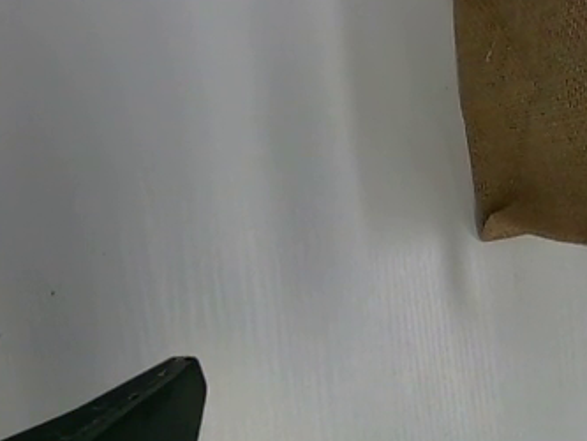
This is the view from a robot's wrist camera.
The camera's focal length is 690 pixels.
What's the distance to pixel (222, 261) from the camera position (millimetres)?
Pixel (222, 261) has a depth from the camera of 323 mm.
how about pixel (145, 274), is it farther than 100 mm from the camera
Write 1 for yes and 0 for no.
1
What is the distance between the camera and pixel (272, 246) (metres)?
The estimated depth of pixel (272, 246) from the camera is 0.327 m.
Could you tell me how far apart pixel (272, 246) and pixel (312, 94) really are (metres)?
As the crow flies, pixel (272, 246) to pixel (312, 94) is 0.074 m.
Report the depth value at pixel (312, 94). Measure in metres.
Pixel (312, 94) lies at roughly 0.332 m from the camera.
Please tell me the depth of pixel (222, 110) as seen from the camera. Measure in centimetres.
The distance between the lens and pixel (222, 110) is 32.4 cm.
